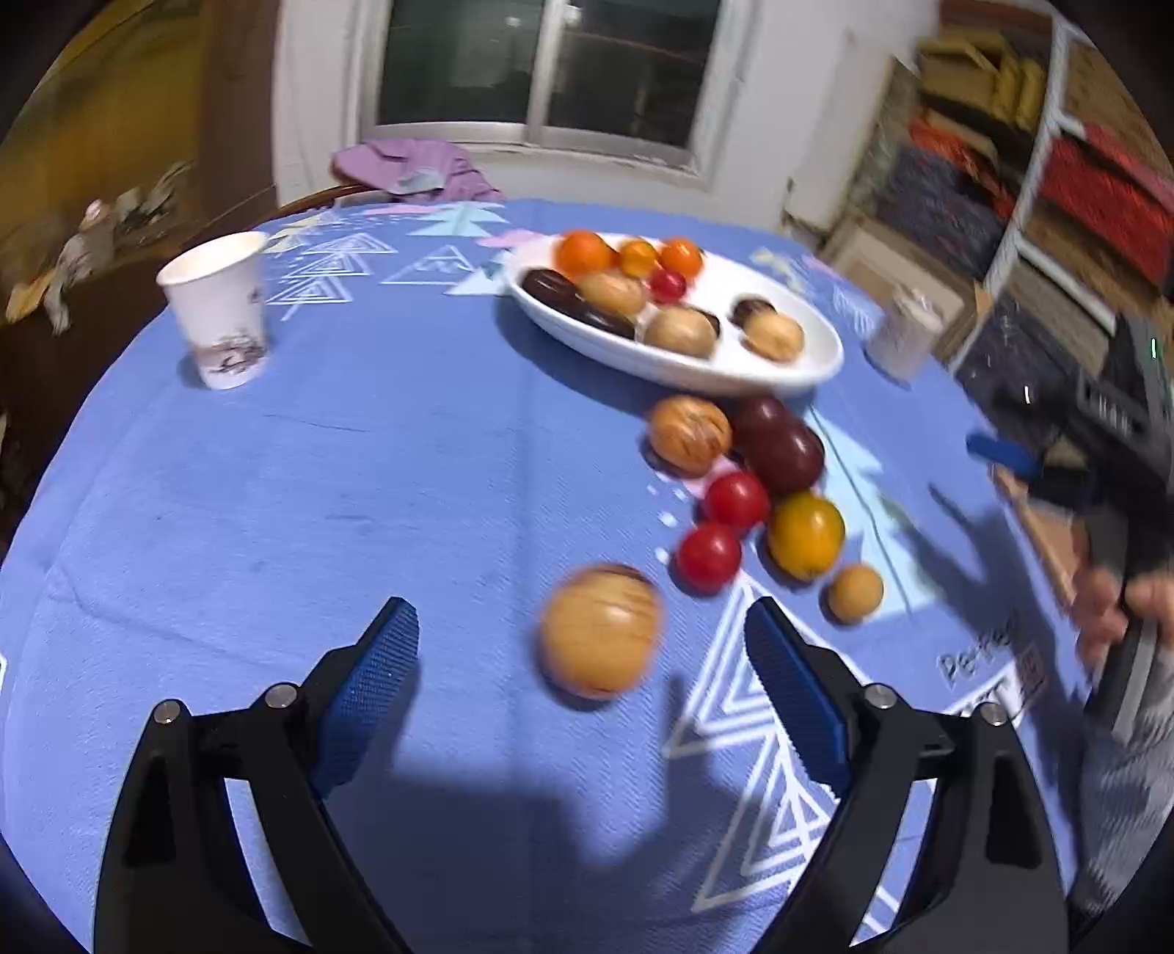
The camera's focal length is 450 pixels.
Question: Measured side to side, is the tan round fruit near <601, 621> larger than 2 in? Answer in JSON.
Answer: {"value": false}

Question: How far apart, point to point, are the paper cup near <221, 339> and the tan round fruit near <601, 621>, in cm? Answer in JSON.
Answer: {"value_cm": 25.6}

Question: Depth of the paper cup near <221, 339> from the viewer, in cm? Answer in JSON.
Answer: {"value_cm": 19.1}

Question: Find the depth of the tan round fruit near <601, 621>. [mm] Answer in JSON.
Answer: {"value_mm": 122}

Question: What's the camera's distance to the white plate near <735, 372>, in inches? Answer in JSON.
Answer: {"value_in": 8.5}

